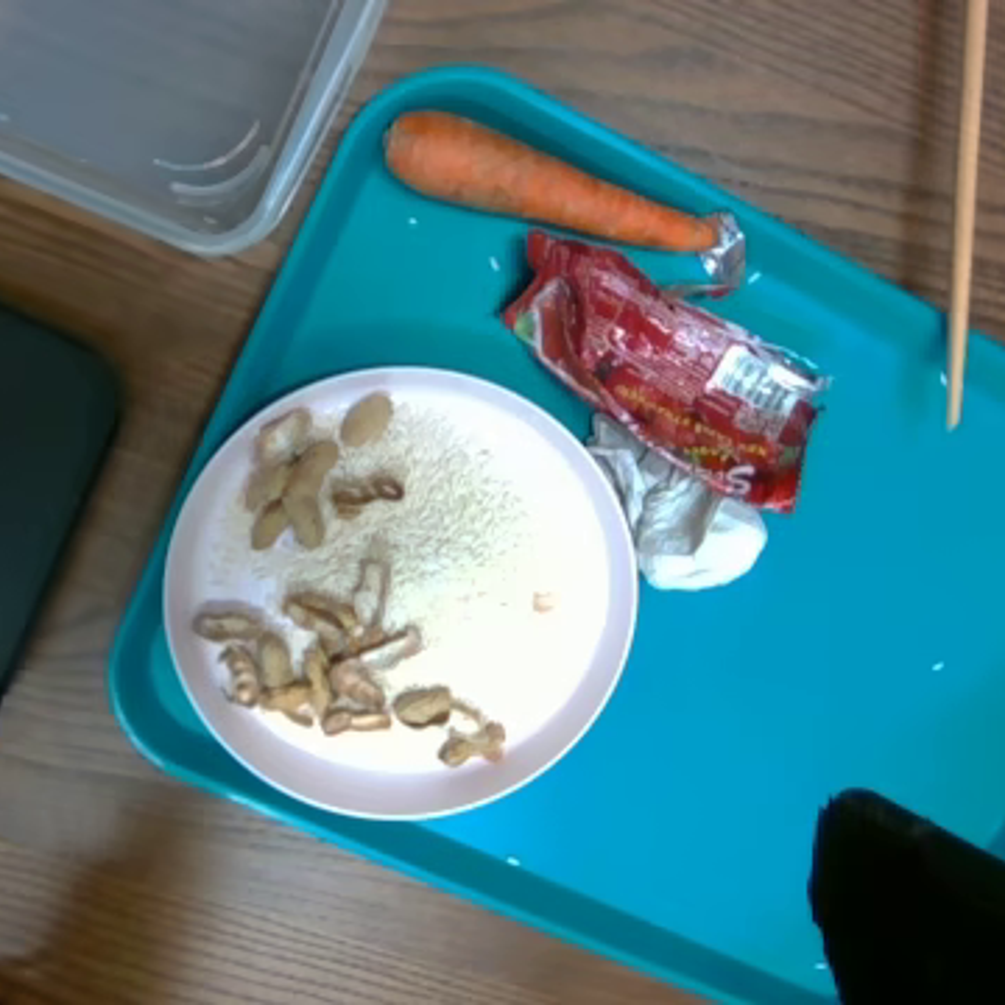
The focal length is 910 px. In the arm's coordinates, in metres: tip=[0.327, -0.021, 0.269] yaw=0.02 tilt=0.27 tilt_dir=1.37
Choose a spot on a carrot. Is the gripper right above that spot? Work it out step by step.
Carrot: pixel (459, 163)
Going straight down, the gripper lands at: (340, 460)
Gap right in the picture ≈ 0.041 m
Gap up in the picture ≈ 0.108 m
Picture right, in the arm's axes = (cos(yaw), sin(yaw)) = (cos(0.02), sin(0.02)) = (1.000, 0.020)
Picture up, in the arm's axes = (-sin(yaw), cos(yaw)) = (-0.020, 1.000)
Move = gap right × picture right + gap up × picture up = 0.041 × (1.000, 0.020) + 0.108 × (-0.020, 1.000) = (0.039, 0.109) m
New position = tip + move = (0.327, -0.021) + (0.039, 0.109) = (0.366, 0.088) m
Distance to move = √(0.039² + 0.109²) = 0.116 m
Lined up (within 0.02 m)? 0.116 ≥ 0.02, so no
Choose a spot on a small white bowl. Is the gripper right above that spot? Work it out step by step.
Small white bowl: pixel (347, 771)
Going straight down, the gripper lands at: (340, 460)
Gap right in the picture ≈ 0.003 m
Gap up in the picture ≈ -0.133 m
Picture right, in the arm's axes = (cos(yaw), sin(yaw)) = (cos(0.02), sin(0.02)) = (1.000, 0.020)
Picture up, in the arm's axes = (-sin(yaw), cos(yaw)) = (-0.020, 1.000)
Move = gap right × picture right + gap up × picture up = 0.003 × (1.000, 0.020) + (-0.133) × (-0.020, 1.000) = (0.006, -0.133) m
New position = tip + move = (0.327, -0.021) + (0.006, -0.133) = (0.333, -0.154) m
Distance to move = √(0.006² + (-0.133)²) = 0.133 m
Lined up (within 0.02 m)? 0.133 ≥ 0.02, so no
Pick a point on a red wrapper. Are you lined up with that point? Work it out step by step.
Red wrapper: pixel (671, 367)
Going straight down, the gripper lands at: (340, 460)
Gap right in the picture ≈ 0.127 m
Gap up in the picture ≈ 0.037 m
Picture right, in the arm's axes = (cos(yaw), sin(yaw)) = (cos(0.02), sin(0.02)) = (1.000, 0.020)
Picture up, in the arm's axes = (-sin(yaw), cos(yaw)) = (-0.020, 1.000)
Move = gap right × picture right + gap up × picture up = 0.127 × (1.000, 0.020) + 0.037 × (-0.020, 1.000) = (0.126, 0.040) m
New position = tip + move = (0.327, -0.021) + (0.126, 0.040) = (0.453, 0.019) m
Distance to move = √(0.126² + 0.040²) = 0.132 m
Lined up (within 0.02 m)? 0.132 ≥ 0.02, so no
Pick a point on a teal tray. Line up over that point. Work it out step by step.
Teal tray: pixel (944, 646)
Going straight down, the gripper lands at: (340, 460)
Gap right in the picture ≈ 0.264 m
Gap up in the picture ≈ -0.082 m
Picture right, in the arm's axes = (cos(yaw), sin(yaw)) = (cos(0.02), sin(0.02)) = (1.000, 0.020)
Picture up, in the arm's axes = (-sin(yaw), cos(yaw)) = (-0.020, 1.000)
Move = gap right × picture right + gap up × picture up = 0.264 × (1.000, 0.020) + (-0.082) × (-0.020, 1.000) = (0.266, -0.077) m
New position = tip + move = (0.327, -0.021) + (0.266, -0.077) = (0.593, -0.098) m
Distance to move = √(0.266² + (-0.077)²) = 0.277 m
Lined up already (within 0.02 m)? 0.277 ≥ 0.02, so no
